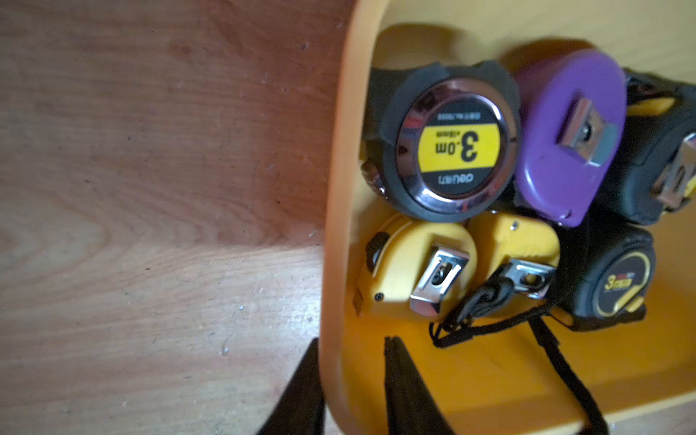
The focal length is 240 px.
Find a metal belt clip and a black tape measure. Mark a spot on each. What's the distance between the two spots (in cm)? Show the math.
Metal belt clip: pixel (448, 261), depth: about 11.9 cm
Black tape measure: pixel (440, 136), depth: about 9.4 cm
Offset across the image: about 5.2 cm
Depth offset = 11.9 - 9.4 = 2.5 cm
Total distance = sqrt(offset across the image^2 + depth offset^2) = sqrt(5.2^2 + 2.5^2) = 5.8 cm
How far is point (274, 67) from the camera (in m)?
0.109
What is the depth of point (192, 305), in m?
0.123
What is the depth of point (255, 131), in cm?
11.3
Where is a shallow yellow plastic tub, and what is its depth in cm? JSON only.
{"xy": [496, 387], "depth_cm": 11.4}
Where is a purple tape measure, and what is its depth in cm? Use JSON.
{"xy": [571, 88], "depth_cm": 10.7}
